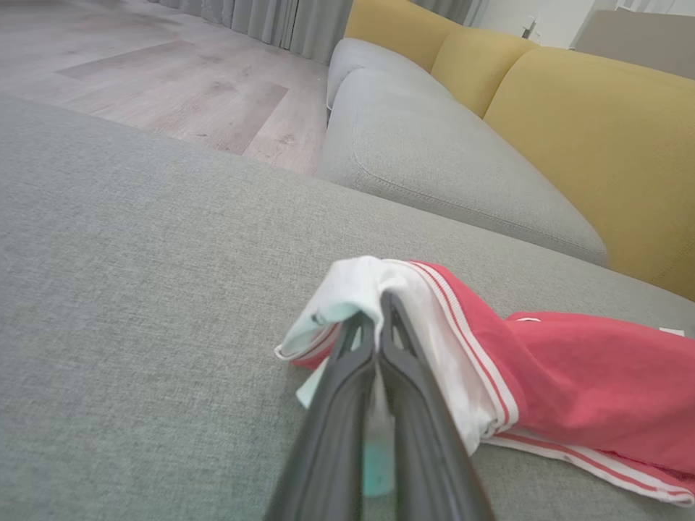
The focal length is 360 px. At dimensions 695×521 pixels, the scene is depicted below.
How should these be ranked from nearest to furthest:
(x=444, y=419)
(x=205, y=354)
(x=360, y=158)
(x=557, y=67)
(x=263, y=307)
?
1. (x=444, y=419)
2. (x=205, y=354)
3. (x=263, y=307)
4. (x=360, y=158)
5. (x=557, y=67)

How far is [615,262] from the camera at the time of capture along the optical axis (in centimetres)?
67.3

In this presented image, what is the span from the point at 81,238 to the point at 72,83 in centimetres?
144.3

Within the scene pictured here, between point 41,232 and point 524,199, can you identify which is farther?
point 524,199

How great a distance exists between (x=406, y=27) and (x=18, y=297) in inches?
108.33

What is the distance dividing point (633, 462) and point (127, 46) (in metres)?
2.324

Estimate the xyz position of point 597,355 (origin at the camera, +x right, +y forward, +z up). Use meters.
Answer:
(0.134, 0.176, -0.051)

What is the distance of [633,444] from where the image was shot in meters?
0.171

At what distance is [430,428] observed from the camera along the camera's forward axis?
0.062 meters

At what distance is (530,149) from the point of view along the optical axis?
1.078 metres

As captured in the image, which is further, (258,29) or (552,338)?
(258,29)

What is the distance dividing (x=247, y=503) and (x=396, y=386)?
0.088m

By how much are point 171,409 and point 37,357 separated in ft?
0.185

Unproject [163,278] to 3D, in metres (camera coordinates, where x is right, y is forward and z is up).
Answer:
(-0.095, 0.189, -0.009)

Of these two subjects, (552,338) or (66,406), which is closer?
(66,406)

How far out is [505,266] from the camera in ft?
1.064

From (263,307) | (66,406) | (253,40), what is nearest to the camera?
(66,406)

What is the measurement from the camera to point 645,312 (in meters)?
0.344

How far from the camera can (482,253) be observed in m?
0.331

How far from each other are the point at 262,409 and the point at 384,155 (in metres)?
0.508

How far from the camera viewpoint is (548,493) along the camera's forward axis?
152 millimetres

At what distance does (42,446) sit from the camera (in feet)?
0.390

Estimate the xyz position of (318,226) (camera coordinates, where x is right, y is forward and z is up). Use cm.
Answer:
(-2.2, 27.6, 2.6)
